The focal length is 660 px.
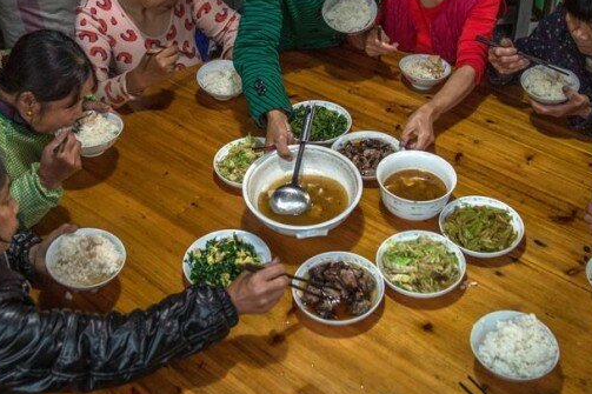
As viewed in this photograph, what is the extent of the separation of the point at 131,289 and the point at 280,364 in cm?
66

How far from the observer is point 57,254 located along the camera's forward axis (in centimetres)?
259

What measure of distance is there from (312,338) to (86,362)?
75 centimetres

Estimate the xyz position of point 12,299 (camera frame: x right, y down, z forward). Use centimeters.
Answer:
(-93, 33, 222)

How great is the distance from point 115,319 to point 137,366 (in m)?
0.18

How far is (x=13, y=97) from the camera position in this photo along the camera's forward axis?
9.45 feet

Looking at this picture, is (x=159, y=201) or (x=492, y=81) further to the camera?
(x=492, y=81)

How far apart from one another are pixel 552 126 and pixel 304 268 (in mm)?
1531

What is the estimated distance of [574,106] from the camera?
3.10 meters

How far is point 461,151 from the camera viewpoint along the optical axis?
3.07 m

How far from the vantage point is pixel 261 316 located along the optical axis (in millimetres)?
2432

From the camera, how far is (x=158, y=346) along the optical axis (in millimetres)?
2206

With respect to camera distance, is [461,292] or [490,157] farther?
[490,157]

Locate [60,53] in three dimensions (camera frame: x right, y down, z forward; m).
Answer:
(-1.00, -0.61, 2.77)

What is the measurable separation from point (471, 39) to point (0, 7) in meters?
4.22

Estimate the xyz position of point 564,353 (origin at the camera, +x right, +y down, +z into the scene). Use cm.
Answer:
(91, 52, 227)

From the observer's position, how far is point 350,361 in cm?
227

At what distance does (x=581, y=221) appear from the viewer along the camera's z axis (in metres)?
2.72

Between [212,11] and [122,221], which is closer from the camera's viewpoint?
[122,221]

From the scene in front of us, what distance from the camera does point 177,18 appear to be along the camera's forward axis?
4.06 m

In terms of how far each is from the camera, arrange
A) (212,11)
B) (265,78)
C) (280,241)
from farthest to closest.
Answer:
(212,11) > (265,78) > (280,241)

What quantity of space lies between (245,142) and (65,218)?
0.86 metres

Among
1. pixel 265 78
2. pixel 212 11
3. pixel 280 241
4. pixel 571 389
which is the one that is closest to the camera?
pixel 571 389
